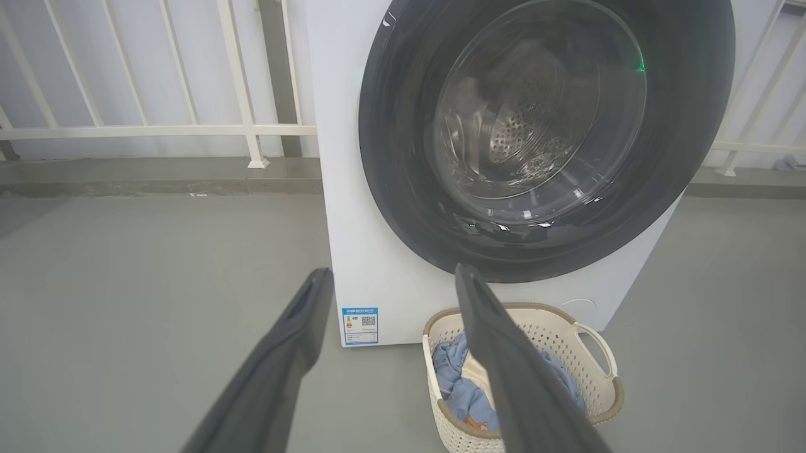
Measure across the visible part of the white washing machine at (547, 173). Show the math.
True size ≈ 51.7 cm
Opposite edges: (322, 173), (694, 173)
Size in the image = 694 - 322 = 372 px
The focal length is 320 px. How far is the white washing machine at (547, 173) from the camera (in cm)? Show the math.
Depth = focal length * true size / size in the image = 320 * 51.7 / 372 = 44.5 cm
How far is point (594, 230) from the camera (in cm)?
47.7
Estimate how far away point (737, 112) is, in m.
1.20
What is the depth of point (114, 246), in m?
0.91
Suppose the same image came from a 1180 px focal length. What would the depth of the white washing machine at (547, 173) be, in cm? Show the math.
Depth = focal length * true size / size in the image = 1180 * 51.7 / 372 = 164.0 cm
